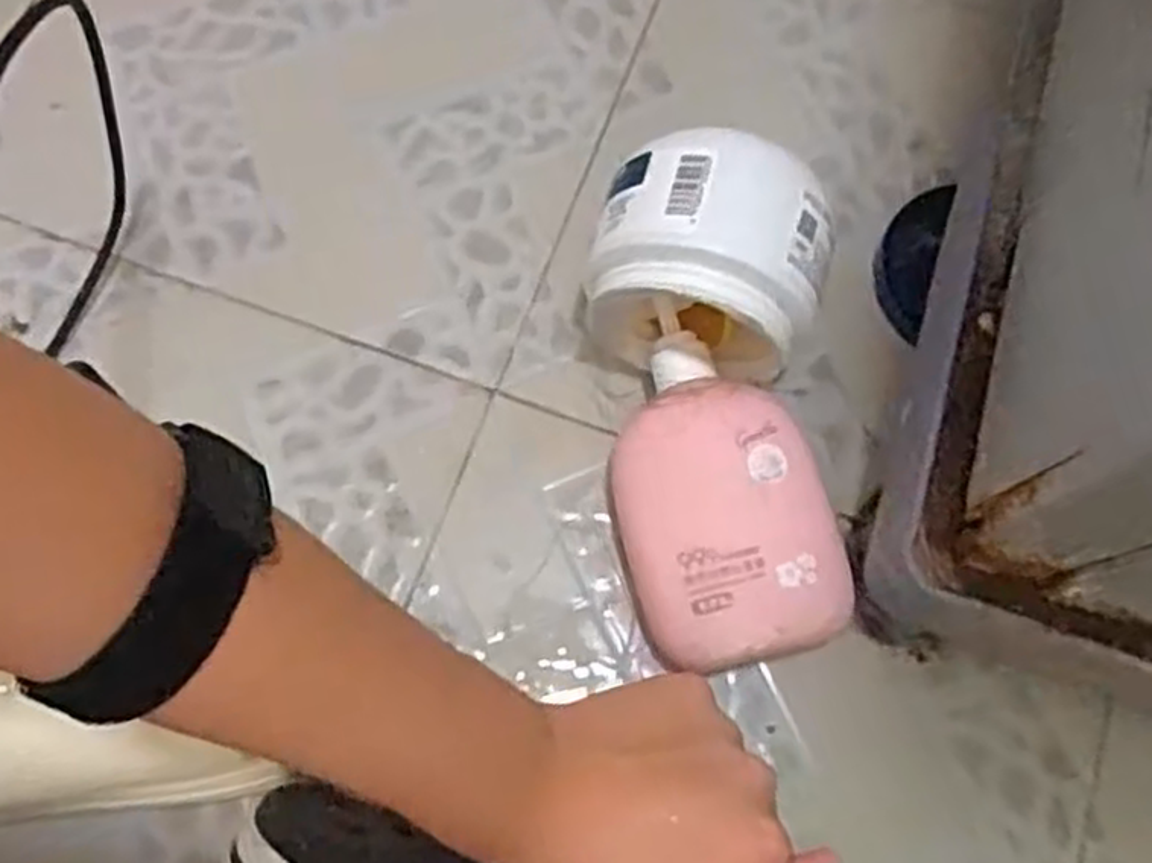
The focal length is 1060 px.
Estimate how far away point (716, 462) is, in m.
0.434
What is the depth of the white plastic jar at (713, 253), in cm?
45.9
